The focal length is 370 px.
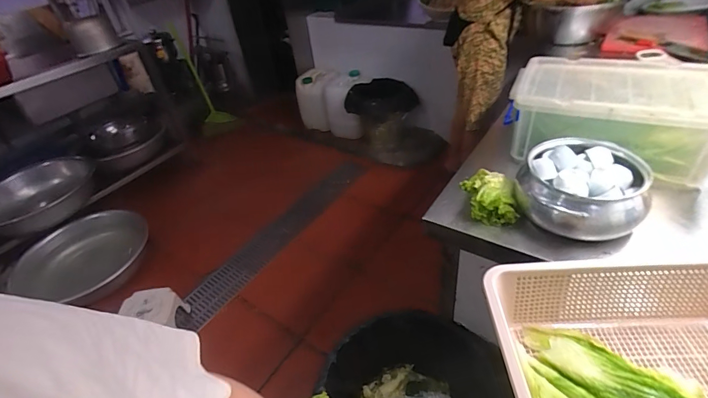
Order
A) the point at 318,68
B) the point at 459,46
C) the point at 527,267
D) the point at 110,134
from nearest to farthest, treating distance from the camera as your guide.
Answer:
the point at 527,267
the point at 459,46
the point at 110,134
the point at 318,68

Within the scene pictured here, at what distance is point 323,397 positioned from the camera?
0.848 meters

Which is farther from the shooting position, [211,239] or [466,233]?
[211,239]

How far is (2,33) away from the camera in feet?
5.491

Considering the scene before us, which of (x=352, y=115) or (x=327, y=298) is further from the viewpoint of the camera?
(x=352, y=115)

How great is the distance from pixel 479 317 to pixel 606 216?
1.354 ft

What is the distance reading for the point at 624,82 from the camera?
0.762 m

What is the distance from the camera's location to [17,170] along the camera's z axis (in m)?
1.757

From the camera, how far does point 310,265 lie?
174.9cm

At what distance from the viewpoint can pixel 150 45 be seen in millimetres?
2073

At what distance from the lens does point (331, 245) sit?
182.8 cm

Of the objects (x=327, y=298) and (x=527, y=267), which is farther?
(x=327, y=298)

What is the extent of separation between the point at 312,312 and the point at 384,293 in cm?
31.5

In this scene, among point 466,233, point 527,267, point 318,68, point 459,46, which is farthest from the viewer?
point 318,68

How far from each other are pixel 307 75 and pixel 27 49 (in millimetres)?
1382

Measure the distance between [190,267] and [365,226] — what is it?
0.913 meters

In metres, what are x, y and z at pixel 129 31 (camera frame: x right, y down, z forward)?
(-1.290, -0.962, 2.124)

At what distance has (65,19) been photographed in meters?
1.721

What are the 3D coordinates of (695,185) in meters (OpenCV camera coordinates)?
(0.648, -0.026, 0.701)

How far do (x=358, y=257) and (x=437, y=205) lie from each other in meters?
1.005

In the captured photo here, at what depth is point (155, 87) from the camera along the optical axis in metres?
2.294

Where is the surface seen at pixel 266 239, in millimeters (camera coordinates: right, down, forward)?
(-468, 216, 1972)

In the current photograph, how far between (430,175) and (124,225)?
156.6 centimetres
